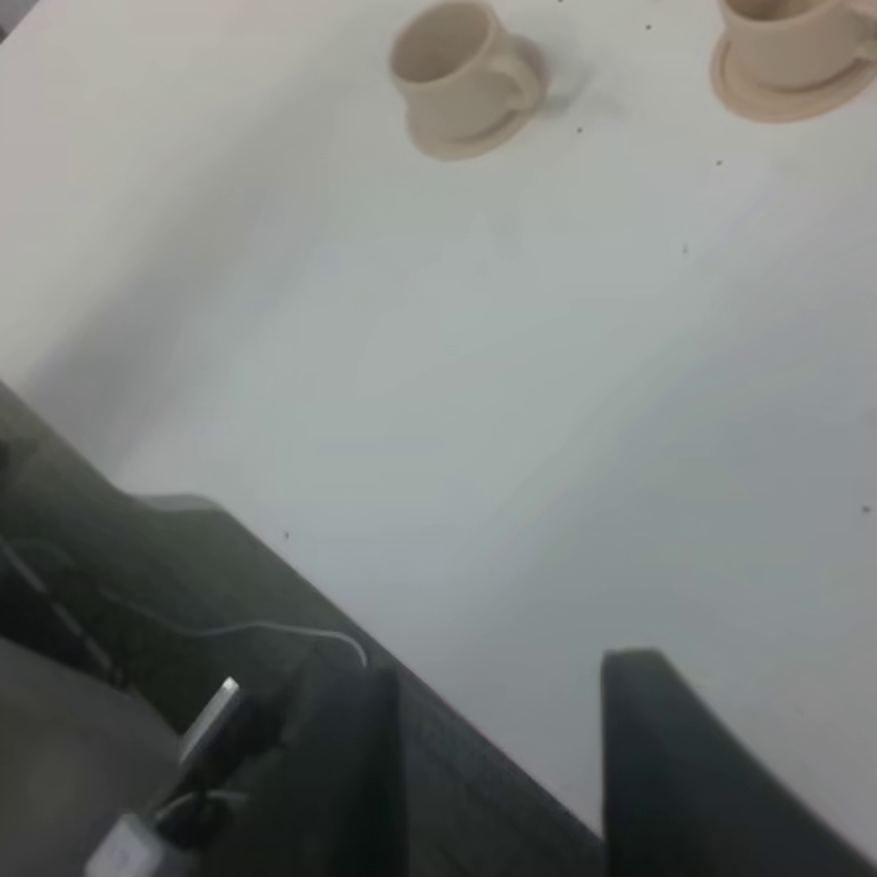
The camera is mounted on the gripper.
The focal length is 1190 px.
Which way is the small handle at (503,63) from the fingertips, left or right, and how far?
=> 0.036 m right
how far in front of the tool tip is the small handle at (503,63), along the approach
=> 0.446 m
